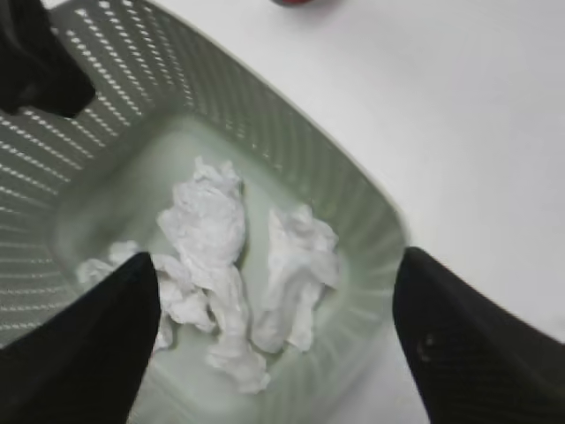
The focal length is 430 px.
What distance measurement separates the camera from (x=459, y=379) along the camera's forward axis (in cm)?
8.7

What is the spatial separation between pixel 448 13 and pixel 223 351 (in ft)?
0.99

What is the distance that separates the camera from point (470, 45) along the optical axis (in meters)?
0.33

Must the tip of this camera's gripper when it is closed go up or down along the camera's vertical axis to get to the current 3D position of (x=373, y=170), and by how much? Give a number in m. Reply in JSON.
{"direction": "up", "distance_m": 0.043}

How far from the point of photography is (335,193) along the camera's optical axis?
26.9 centimetres

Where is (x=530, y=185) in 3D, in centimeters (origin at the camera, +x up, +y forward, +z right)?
(0.7, 29.1, 16.4)

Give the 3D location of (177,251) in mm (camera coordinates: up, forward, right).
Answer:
(-37, 289, -71)

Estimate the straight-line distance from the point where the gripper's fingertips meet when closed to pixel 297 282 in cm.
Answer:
15.6

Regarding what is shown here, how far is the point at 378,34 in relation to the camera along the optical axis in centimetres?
34.3

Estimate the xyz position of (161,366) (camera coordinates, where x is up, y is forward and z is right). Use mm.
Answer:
(-104, 267, -75)

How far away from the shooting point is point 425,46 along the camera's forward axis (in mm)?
336

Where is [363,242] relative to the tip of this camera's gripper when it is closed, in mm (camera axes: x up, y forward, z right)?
(-4, 154, 51)

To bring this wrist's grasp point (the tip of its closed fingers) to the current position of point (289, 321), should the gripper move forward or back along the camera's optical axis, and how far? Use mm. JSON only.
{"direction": "forward", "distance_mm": 147}

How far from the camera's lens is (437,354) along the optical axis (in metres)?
0.10

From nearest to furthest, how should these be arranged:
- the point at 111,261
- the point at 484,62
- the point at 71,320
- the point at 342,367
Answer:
the point at 71,320
the point at 342,367
the point at 111,261
the point at 484,62

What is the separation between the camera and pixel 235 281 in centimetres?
28.0

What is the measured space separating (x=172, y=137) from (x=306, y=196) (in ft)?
0.36

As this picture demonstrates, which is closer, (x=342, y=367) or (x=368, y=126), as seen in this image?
(x=342, y=367)

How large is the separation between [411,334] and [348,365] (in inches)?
6.37

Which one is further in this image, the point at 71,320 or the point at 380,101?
the point at 380,101

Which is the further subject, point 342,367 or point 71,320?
point 342,367

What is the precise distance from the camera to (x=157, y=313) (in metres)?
0.12

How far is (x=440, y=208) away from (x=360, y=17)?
0.17 metres

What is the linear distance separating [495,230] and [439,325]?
21.3 cm

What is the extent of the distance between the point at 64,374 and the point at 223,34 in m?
0.33

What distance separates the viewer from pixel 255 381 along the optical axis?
0.851 feet

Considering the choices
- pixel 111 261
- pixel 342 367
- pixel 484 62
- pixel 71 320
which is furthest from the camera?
pixel 484 62
